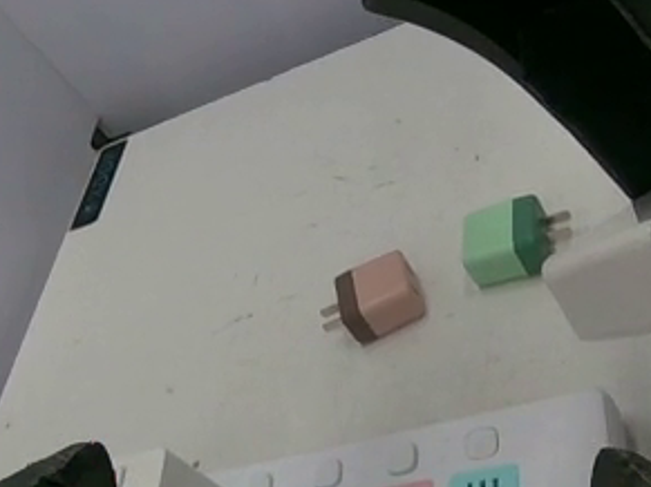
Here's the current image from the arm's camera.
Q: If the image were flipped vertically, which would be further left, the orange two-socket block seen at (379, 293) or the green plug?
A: the orange two-socket block
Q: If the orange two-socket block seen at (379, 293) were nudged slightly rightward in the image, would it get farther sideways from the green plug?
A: no
